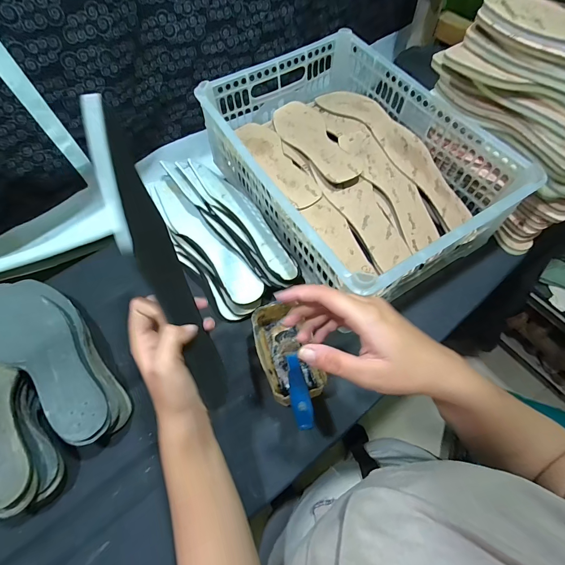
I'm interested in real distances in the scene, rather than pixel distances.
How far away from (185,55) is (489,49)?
50.4 cm

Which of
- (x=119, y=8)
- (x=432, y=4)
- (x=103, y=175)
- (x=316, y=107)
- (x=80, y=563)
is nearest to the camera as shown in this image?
(x=103, y=175)

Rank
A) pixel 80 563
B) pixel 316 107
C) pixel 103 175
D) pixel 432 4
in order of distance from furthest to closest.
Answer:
1. pixel 432 4
2. pixel 316 107
3. pixel 80 563
4. pixel 103 175

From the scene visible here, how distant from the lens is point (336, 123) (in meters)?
0.565

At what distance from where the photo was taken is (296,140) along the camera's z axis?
0.536 m

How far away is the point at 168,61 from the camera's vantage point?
597 millimetres

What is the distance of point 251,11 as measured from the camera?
59.6 cm

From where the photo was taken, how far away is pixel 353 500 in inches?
10.00

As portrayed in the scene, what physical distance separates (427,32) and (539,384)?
126.2 cm

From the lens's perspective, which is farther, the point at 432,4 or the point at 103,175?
the point at 432,4

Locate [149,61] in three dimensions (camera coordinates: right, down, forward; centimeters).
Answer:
(-23.9, -39.8, 57.4)

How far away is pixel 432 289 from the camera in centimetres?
50.1

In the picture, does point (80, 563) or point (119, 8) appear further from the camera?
point (119, 8)

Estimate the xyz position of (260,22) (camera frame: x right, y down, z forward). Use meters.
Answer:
(-0.042, -0.505, 0.620)

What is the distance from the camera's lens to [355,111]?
56.7 centimetres

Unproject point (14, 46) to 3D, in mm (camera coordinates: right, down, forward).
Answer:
(-366, -321, 436)

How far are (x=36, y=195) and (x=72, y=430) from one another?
432 millimetres

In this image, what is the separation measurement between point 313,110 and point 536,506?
61.0 centimetres

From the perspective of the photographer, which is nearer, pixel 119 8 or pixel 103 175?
pixel 103 175

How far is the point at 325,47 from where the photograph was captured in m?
0.578

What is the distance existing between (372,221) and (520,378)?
1230 millimetres

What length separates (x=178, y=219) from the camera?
52.1cm

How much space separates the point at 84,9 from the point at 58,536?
2.278 feet
